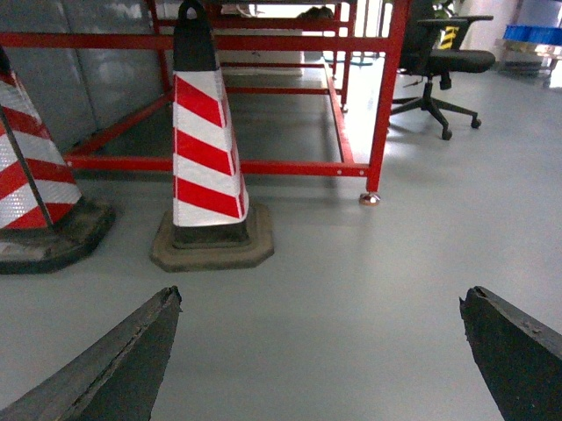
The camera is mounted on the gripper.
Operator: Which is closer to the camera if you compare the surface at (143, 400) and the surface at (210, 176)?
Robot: The surface at (143, 400)
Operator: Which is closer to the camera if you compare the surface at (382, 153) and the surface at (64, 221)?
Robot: The surface at (64, 221)
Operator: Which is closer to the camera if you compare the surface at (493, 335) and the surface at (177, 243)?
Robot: The surface at (493, 335)
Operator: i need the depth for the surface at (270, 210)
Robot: 1300 millimeters
